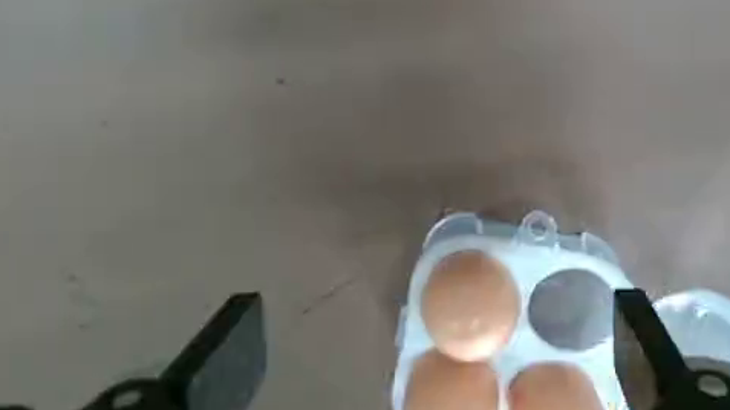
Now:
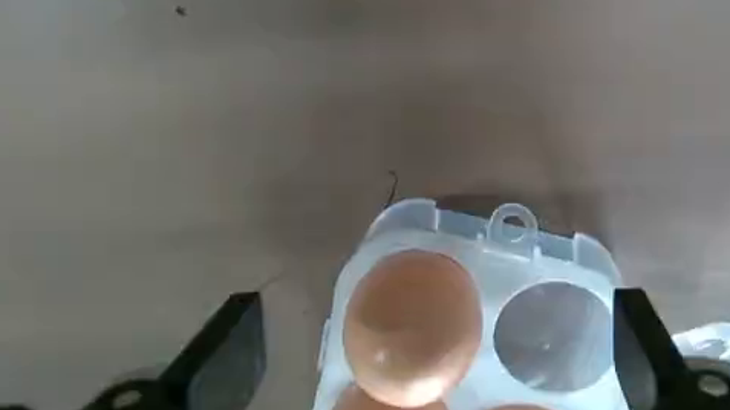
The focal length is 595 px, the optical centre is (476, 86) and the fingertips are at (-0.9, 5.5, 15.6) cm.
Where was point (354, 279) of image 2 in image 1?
[425, 273]
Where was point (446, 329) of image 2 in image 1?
[492, 307]
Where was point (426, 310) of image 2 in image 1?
[477, 294]
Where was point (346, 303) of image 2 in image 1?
[420, 292]
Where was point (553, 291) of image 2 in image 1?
[569, 275]
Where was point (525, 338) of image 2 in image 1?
[551, 311]
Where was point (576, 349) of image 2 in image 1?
[588, 317]
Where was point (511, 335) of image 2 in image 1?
[541, 309]
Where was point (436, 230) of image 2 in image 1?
[481, 234]
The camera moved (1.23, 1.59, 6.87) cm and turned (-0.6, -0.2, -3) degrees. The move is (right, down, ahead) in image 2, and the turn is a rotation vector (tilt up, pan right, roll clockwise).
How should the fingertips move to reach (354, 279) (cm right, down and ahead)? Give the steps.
In image 1: (425, 273)
Lens distortion: small
Without the rotation = (425, 273) rotated by (0.6, 0.2, 3) degrees = (418, 263)
Shift in x = 418 - 354 = 64 px
Pixels from centre = 418 - 476 = -58 px
Depth = (focal length * move right - pixels from centre * move ahead) / shift = (595 * 1.23 - (-58) * 6.87) / 64 = (731.85 - (-398.46)) / 64 = 1130.31 / 64 = 17.7 cm
Right of the camera = (x - centre x) * depth / focal length = (354 - 476) * 17.7 / 595 = -3.6 cm
Down from the camera = (y - centre y) * depth / focal length = (279 - 86) * 17.7 / 595 = 5.7 cm
Offset = (right, down, depth) - fingertips = (-3.6, 5.7, 17.7) - (-0.9, 5.5, 15.6) = (-2.7, 0.2, 2.1) cm
Between the fingers? no
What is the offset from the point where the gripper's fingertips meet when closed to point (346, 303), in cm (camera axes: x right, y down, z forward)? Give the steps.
In image 1: (420, 292)
Lens distortion: small
Without the rotation = (420, 292) rotated by (0.6, 0.2, 3) degrees = (412, 282)
Shift in x = 412 - 346 = 66 px
Pixels from centre = 412 - 476 = -64 px
Depth = (focal length * move right - pixels from centre * move ahead) / shift = (595 * 1.23 - (-64) * 6.87) / 66 = (731.85 - (-439.68)) / 66 = 1171.53 / 66 = 17.8 cm
Right of the camera = (x - centre x) * depth / focal length = (346 - 476) * 17.8 / 595 = -3.9 cm
Down from the camera = (y - centre y) * depth / focal length = (303 - 86) * 17.8 / 595 = 6.5 cm
Offset = (right, down, depth) - fingertips = (-3.9, 6.5, 17.8) - (-0.9, 5.5, 15.6) = (-3.0, 1.0, 2.2) cm
Between the fingers? no
